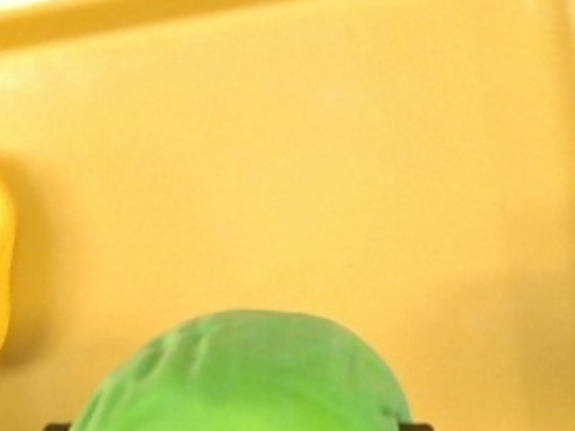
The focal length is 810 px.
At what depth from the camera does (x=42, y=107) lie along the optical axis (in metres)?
0.32

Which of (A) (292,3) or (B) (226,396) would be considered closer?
(B) (226,396)

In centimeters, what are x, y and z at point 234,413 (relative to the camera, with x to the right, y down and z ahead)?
(-0.8, 3.0, 12.5)

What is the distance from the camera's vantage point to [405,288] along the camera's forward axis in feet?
1.08

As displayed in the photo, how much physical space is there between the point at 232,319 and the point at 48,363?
211 mm

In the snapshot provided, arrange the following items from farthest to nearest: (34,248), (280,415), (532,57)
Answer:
(34,248) > (532,57) > (280,415)

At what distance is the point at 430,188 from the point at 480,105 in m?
0.04

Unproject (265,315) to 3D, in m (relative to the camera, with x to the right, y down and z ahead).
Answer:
(-0.004, 0.020, 0.159)

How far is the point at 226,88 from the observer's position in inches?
12.52

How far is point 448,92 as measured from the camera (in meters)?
0.32

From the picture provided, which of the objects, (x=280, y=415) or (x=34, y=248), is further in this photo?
(x=34, y=248)

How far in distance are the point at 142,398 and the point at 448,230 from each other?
8.41 inches

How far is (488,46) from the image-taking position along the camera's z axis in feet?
1.02

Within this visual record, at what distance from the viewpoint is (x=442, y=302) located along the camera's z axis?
1.078ft

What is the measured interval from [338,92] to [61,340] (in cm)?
15.4

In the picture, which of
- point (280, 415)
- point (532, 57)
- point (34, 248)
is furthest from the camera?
point (34, 248)

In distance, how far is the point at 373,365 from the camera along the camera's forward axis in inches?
6.24

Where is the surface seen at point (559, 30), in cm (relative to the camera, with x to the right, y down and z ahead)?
(10.4, -7.1, 30.9)

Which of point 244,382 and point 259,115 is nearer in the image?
point 244,382

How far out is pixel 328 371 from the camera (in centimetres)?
14.1

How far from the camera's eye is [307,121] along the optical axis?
1.047 ft

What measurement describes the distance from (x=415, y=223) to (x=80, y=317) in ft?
0.47

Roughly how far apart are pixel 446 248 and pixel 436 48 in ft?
0.26
